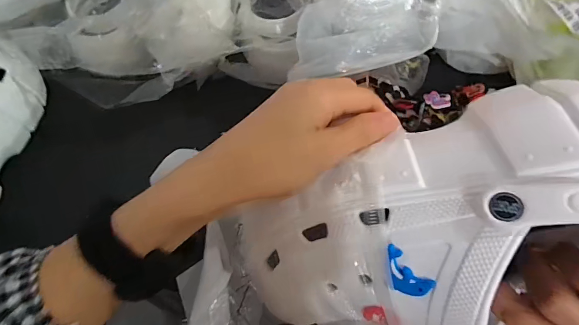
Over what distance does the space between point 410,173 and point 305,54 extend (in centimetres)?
21.0

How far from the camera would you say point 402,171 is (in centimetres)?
21.6

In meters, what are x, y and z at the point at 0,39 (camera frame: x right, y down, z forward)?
(-0.319, -0.137, 0.402)

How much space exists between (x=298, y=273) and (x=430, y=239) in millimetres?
85

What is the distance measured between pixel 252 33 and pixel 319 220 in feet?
0.945

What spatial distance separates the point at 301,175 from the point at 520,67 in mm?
334

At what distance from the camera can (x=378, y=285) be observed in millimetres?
211

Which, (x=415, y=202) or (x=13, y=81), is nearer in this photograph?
(x=415, y=202)

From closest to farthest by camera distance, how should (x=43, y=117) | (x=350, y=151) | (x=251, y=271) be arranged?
1. (x=350, y=151)
2. (x=251, y=271)
3. (x=43, y=117)

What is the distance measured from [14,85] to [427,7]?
1.444 feet

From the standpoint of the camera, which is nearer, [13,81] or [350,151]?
[350,151]

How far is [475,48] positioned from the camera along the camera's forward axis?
424mm

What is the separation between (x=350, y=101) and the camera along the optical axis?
0.757ft

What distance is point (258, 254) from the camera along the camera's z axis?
0.827ft

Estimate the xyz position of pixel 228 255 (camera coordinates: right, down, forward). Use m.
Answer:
(-0.045, 0.069, 0.268)

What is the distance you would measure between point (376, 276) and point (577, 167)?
118 mm

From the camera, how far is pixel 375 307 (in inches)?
8.82

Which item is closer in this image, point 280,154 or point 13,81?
point 280,154

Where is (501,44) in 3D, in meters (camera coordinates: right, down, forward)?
(0.233, -0.130, 0.398)

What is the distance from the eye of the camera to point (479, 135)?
0.212 m

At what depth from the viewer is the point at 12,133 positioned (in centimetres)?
39.1

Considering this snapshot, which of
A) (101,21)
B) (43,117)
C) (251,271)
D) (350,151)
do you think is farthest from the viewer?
(43,117)

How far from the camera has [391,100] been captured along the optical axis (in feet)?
1.551
